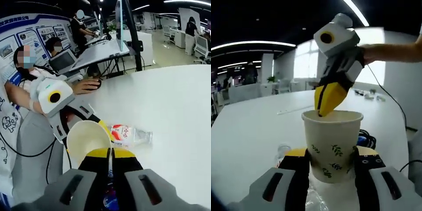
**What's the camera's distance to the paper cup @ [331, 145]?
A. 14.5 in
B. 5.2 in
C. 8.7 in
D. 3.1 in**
D

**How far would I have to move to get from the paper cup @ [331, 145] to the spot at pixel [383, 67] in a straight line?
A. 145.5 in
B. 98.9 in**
B

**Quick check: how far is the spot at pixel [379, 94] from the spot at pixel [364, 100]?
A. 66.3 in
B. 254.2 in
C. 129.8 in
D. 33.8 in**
D

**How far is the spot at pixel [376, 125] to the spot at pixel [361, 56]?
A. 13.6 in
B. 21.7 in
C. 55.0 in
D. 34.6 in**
A

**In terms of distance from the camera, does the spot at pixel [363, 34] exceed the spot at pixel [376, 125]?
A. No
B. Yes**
B

